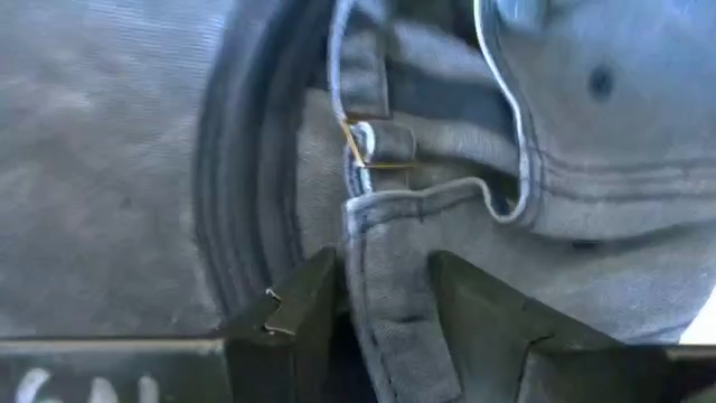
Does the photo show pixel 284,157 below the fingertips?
Nope
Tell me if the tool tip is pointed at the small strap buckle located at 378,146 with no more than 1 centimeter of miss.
Nope
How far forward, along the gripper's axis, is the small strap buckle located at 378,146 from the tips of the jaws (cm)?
0.5
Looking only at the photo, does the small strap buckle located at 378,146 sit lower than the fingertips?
Nope
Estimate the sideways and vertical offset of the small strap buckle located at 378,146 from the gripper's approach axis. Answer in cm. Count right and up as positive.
-0.5, 3.6
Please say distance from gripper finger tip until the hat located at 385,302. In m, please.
0.013
